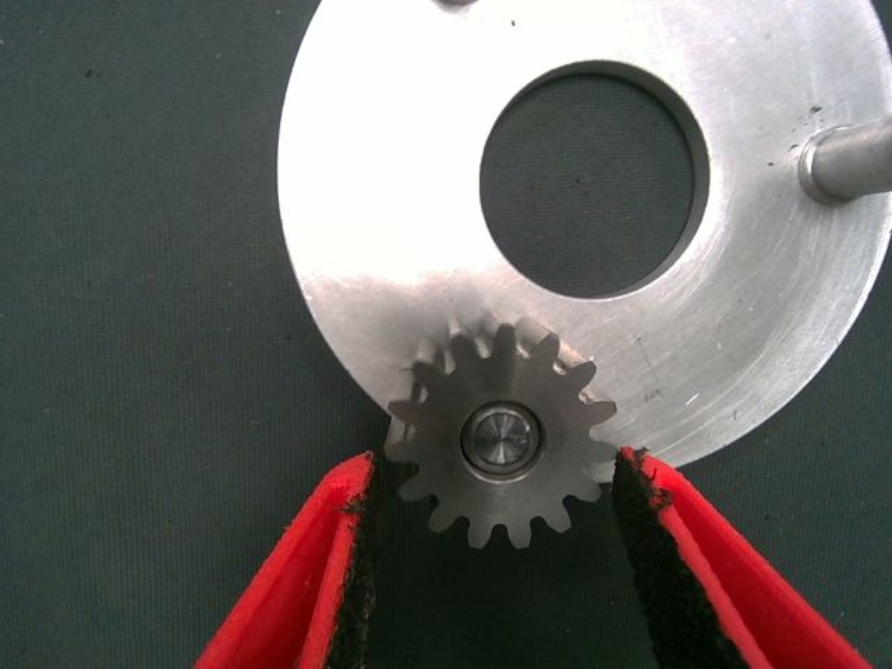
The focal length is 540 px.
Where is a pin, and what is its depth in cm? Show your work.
Position in the image: (501, 436)
Edges: (463, 438), (538, 438)
Span in pixels = 538 - 463 = 75 px
Physical span: about 1.3 cm
Depth = focal length * physical span / span in pixels = 540 * 1.3 / 75 = 9.4 cm
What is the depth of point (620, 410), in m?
0.124
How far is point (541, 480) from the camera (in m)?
0.094
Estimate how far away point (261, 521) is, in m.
0.132
